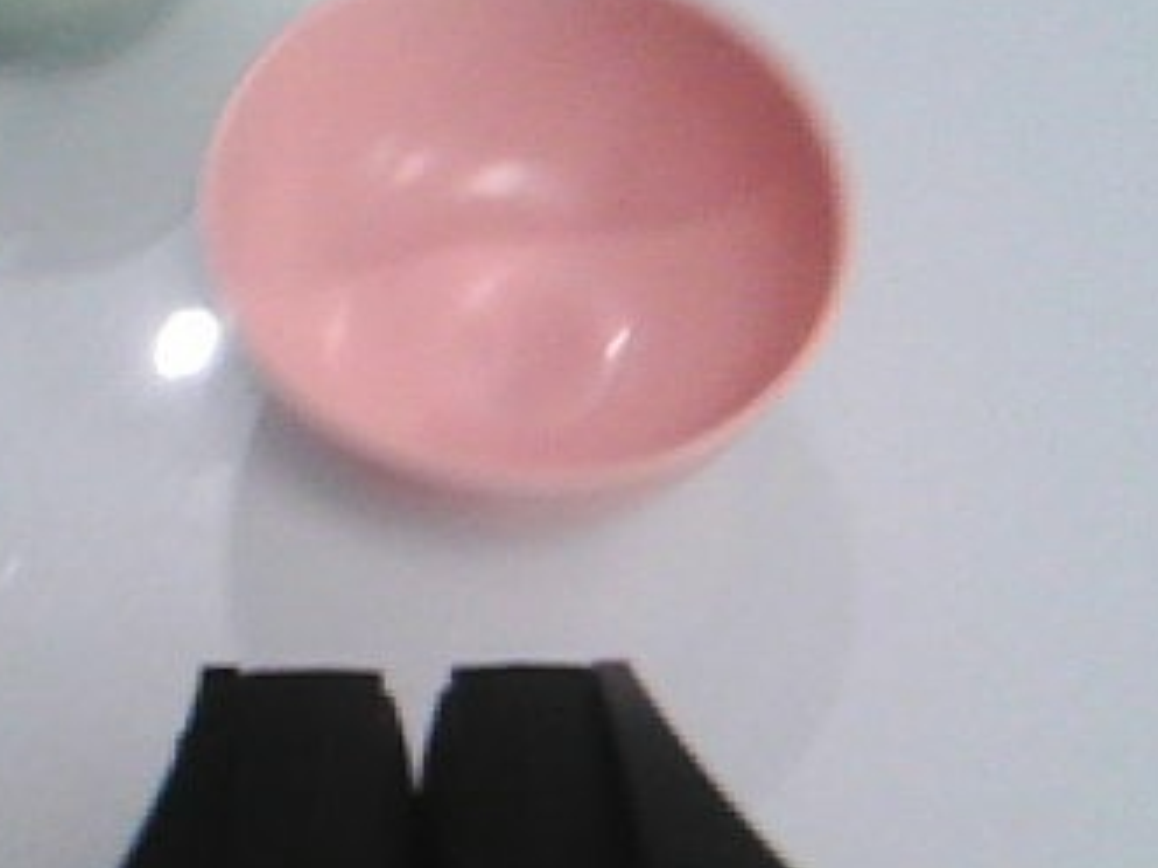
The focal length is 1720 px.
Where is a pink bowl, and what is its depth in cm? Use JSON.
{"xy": [523, 211], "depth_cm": 41.1}
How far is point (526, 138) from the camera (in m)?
0.41
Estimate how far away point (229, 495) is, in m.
0.38
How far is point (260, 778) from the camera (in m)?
0.10
